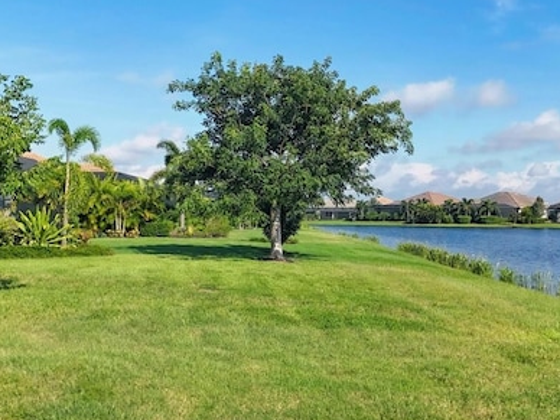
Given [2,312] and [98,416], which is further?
[2,312]

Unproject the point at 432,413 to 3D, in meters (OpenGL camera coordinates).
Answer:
(1.57, -2.10, -6.22)

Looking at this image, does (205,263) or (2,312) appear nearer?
(2,312)

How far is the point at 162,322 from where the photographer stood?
10873 millimetres

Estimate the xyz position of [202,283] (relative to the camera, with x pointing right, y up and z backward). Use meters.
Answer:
(-1.96, -1.88, -15.74)

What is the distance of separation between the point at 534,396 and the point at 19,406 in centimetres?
561

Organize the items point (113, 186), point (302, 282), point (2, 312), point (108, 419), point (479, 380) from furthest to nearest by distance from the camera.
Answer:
point (113, 186) > point (302, 282) > point (2, 312) > point (479, 380) > point (108, 419)

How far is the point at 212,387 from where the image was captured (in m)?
7.03

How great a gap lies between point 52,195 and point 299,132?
15.5 metres

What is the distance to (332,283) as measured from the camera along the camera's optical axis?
16.4 meters

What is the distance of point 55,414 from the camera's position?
6.13m

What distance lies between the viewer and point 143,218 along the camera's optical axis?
42840mm

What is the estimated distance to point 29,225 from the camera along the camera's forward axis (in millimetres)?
23394

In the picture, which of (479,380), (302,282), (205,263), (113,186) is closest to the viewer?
(479,380)

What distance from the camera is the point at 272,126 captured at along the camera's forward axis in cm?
2281

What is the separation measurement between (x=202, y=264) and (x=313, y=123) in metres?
6.59

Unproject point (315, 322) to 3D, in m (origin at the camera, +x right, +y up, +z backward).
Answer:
(0.66, -2.07, -11.19)

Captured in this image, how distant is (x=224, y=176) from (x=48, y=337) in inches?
544

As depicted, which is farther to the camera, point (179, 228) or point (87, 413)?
point (179, 228)

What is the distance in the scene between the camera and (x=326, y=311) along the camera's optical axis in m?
12.2

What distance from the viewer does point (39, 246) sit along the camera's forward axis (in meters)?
22.2

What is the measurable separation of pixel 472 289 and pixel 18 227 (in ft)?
53.9

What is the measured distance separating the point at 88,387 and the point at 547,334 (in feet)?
26.5
